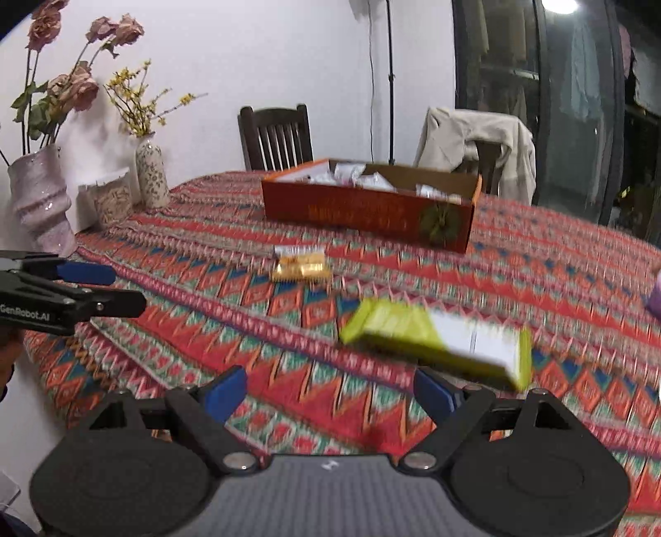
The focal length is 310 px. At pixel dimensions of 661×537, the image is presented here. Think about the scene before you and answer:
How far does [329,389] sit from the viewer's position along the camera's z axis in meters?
0.205

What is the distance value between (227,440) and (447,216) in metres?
0.359

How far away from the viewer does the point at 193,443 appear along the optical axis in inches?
2.50

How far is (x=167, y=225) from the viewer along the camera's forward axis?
51.5cm

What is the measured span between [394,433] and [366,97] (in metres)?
1.906

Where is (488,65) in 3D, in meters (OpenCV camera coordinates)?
(1.024, -1.528, 1.382)

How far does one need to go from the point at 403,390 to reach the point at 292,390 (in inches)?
2.99

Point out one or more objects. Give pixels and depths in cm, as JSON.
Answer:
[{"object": "jar", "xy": [112, 198], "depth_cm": 53.8}]

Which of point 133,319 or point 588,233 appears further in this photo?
point 588,233

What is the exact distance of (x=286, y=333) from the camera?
255 millimetres

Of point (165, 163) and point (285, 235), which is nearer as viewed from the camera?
point (285, 235)

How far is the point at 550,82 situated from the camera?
3.921 feet

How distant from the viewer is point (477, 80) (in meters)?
1.468

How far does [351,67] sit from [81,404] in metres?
1.848

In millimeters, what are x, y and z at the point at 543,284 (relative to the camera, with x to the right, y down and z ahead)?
(253, -17, 306)

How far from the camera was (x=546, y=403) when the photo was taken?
0.240ft

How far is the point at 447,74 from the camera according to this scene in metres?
1.423

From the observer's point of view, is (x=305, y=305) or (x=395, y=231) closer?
(x=305, y=305)
